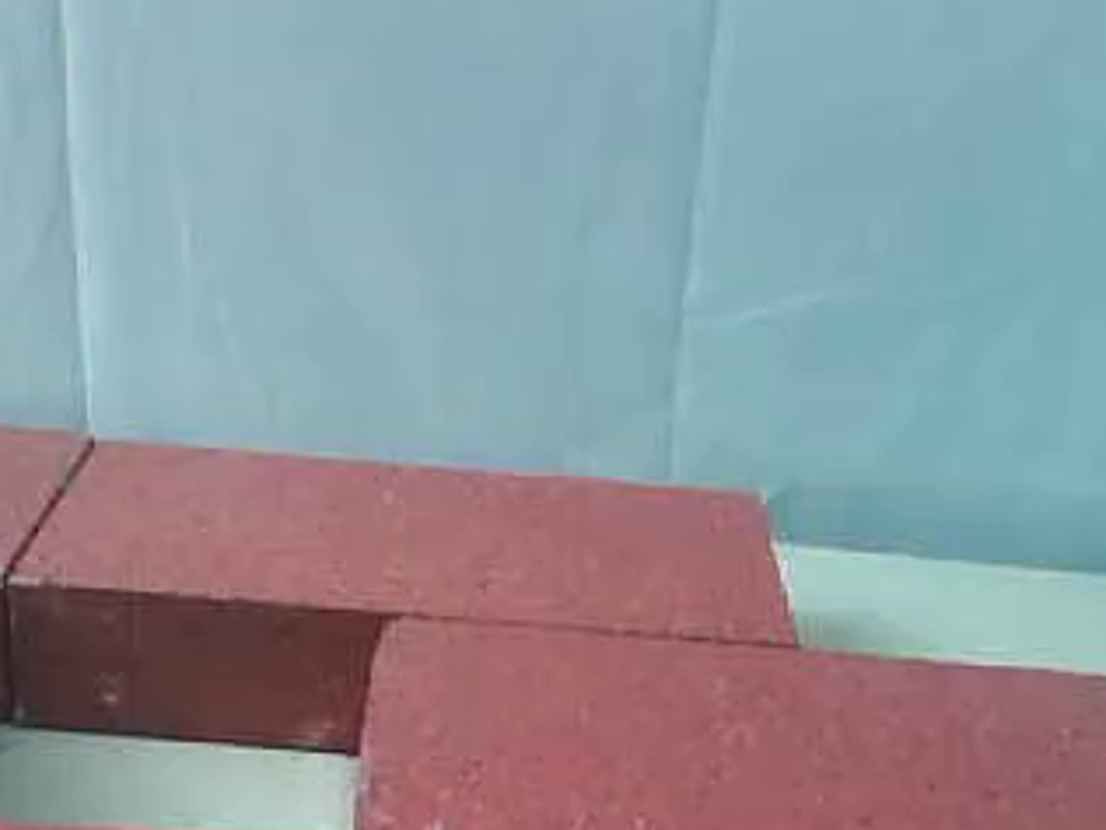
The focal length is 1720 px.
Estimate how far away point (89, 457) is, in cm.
59.2
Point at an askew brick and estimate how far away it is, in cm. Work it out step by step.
Pixel: (201, 593)
Opposite edges: (15, 579), (789, 641)
Size in pixels = √((789 - 15)² + (641 - 579)²) = 776 px
True size ≈ 23.1 cm
Depth = focal length · true size / size in pixels = 1720 · 23.1 / 776 = 51.2 cm
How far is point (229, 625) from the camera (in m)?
0.51
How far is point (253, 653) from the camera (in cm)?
51.7
